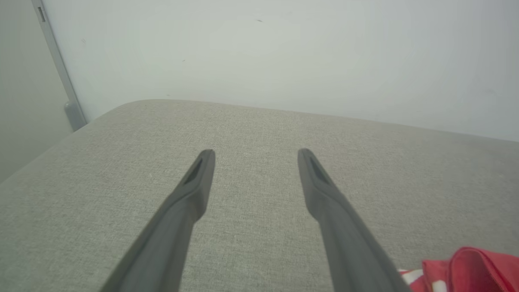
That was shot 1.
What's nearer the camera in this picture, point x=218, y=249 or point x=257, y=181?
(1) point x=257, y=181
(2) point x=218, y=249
2
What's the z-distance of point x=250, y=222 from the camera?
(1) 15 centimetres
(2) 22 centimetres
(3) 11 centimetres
2
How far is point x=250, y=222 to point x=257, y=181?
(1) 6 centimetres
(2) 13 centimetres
1
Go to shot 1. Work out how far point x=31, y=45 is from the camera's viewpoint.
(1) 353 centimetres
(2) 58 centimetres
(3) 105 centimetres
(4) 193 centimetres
2
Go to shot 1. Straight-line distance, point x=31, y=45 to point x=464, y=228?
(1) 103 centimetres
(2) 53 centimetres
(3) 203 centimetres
1
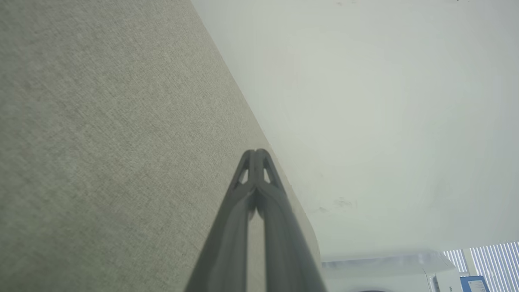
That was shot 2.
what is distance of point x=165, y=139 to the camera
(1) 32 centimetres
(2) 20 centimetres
2
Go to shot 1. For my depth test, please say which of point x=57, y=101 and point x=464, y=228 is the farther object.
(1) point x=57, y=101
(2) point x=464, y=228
1
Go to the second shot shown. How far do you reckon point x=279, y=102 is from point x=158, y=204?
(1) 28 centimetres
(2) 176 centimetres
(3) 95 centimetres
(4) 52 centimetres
4
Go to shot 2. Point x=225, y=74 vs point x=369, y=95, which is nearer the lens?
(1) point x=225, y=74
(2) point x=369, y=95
1
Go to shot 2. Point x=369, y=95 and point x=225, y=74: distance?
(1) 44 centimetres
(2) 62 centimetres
1
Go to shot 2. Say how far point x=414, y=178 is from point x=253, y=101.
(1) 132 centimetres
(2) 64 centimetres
2
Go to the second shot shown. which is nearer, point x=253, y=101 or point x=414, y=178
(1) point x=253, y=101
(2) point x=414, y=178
1
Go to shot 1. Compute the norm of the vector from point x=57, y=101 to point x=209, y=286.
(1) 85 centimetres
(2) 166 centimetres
1
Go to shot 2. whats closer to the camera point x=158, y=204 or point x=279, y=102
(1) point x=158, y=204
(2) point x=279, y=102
1
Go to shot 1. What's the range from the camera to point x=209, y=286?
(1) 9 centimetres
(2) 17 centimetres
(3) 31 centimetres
2
